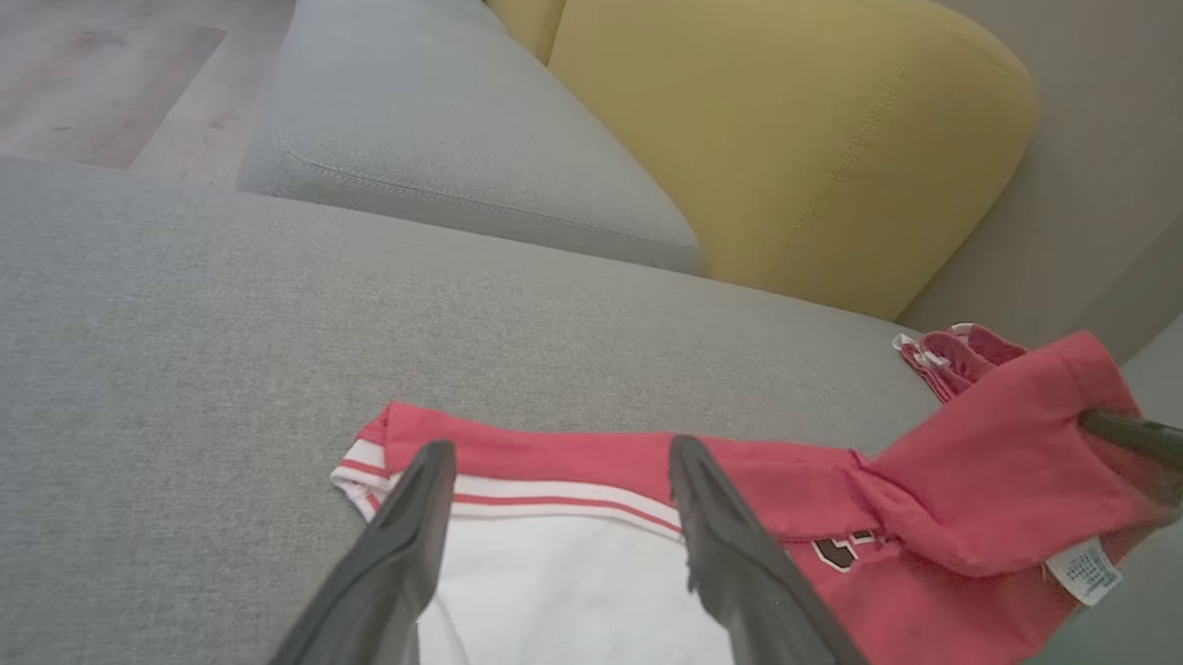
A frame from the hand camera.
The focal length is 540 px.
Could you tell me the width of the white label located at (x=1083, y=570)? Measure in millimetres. 25 mm
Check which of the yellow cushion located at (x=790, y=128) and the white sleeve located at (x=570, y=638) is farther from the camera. the yellow cushion
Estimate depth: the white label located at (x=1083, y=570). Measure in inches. 10.1 in
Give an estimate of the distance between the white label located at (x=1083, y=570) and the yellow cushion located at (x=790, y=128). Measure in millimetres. 603 mm
